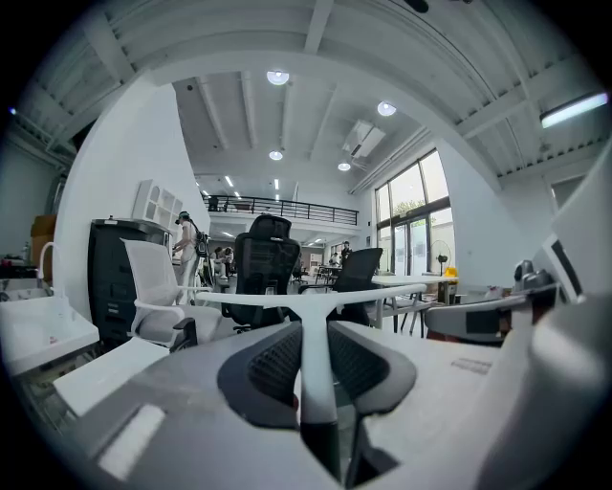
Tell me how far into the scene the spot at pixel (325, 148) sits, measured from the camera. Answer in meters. 5.066m
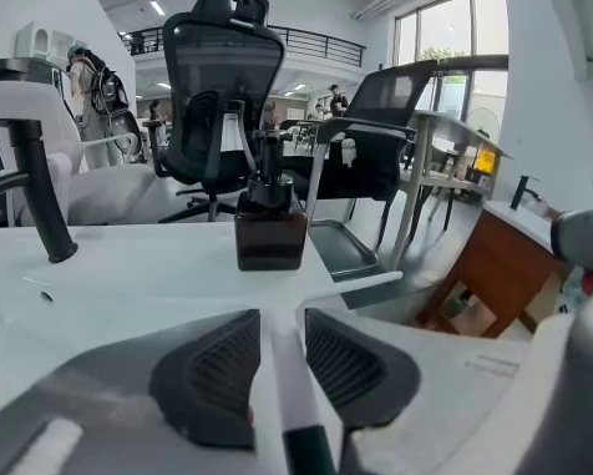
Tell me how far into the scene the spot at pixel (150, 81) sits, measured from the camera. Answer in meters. 3.366m
